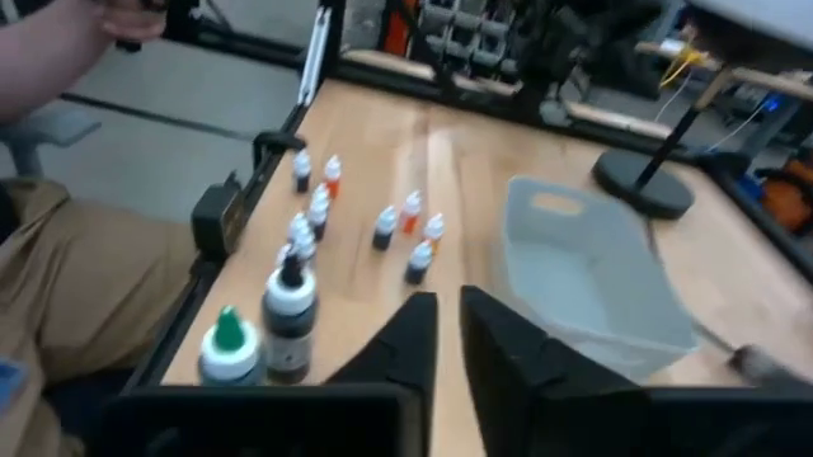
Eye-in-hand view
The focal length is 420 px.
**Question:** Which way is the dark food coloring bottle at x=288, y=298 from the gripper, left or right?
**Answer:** left

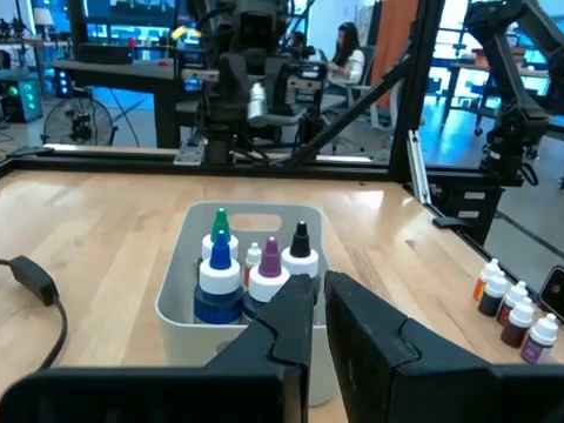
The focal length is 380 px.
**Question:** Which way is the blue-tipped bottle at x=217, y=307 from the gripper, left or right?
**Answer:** left

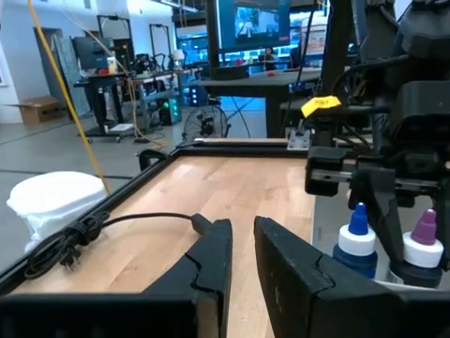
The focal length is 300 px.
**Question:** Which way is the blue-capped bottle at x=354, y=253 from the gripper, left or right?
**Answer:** right

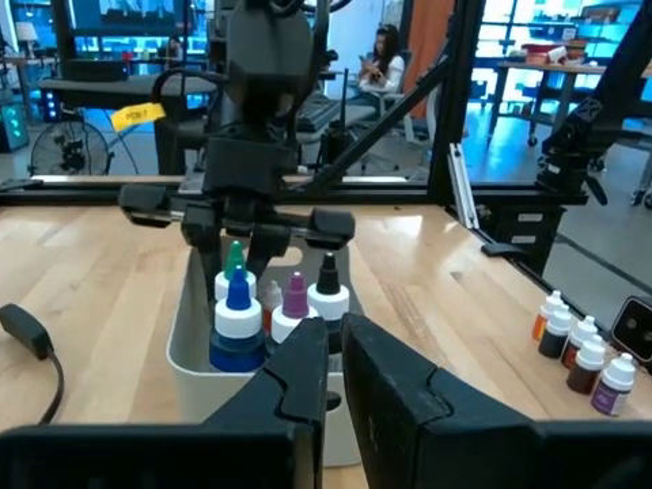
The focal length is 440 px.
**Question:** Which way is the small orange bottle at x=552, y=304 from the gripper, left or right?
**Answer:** right

